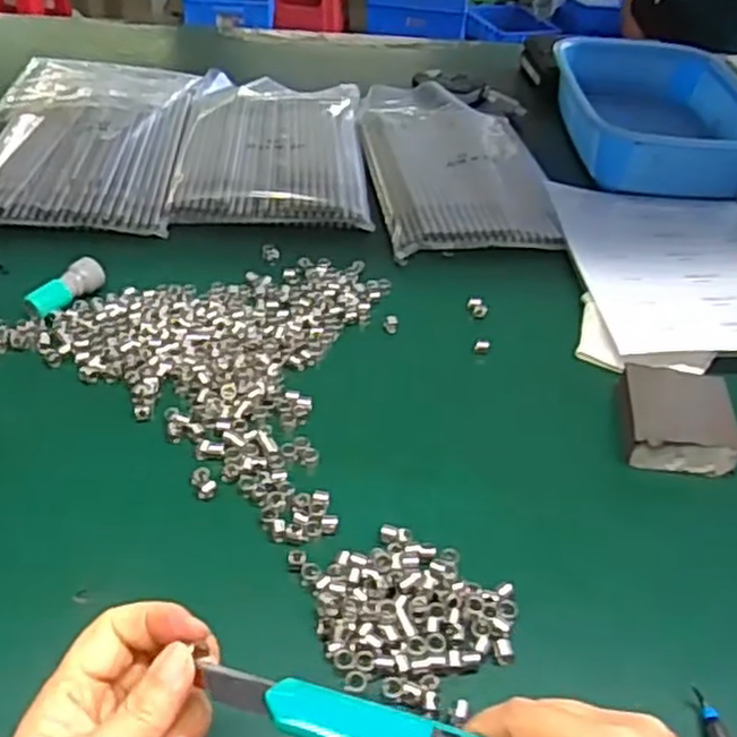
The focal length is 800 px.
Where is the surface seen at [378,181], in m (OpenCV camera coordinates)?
(0.010, -0.183, 0.777)

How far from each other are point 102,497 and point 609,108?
0.892m

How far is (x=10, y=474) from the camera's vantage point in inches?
19.10

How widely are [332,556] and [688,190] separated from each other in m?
0.608

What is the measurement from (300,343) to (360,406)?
0.241 feet

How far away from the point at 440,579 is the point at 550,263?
366 millimetres

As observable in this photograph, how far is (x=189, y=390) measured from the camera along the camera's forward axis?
53.9cm

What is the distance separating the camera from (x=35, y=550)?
0.444 metres

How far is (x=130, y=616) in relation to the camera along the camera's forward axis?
30.9cm

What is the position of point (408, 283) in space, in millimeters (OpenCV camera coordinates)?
(34, -72, 672)

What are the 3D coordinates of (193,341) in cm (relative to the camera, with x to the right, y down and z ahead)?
(-12.7, -2.0, 58.1)

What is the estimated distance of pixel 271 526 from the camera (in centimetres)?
45.9

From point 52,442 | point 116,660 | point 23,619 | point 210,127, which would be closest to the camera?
point 116,660

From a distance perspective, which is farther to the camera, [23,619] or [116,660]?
[23,619]

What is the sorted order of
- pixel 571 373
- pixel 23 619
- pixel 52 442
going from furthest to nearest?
pixel 571 373
pixel 52 442
pixel 23 619

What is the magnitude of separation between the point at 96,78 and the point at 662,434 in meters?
0.715

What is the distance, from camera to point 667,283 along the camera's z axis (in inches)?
26.31

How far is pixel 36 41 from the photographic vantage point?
112.2 centimetres

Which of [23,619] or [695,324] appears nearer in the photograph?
[23,619]

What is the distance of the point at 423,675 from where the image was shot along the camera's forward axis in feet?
1.285

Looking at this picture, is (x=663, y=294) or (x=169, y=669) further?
(x=663, y=294)

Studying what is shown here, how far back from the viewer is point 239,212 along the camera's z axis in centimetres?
73.3

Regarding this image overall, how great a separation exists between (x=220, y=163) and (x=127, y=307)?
239 millimetres
